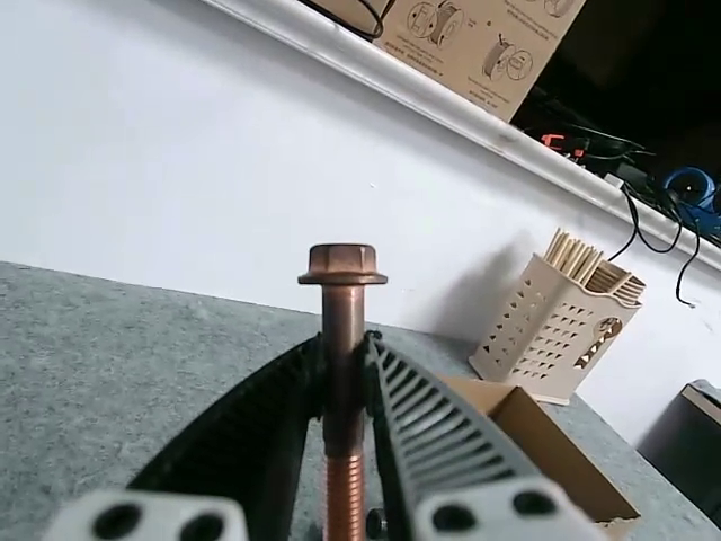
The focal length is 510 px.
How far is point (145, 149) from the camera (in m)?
0.402
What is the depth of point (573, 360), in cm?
63.3
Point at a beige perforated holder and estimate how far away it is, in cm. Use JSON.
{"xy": [557, 328], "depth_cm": 59.3}
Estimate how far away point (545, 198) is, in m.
0.634
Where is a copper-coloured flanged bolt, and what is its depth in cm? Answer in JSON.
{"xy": [343, 337], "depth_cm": 11.5}
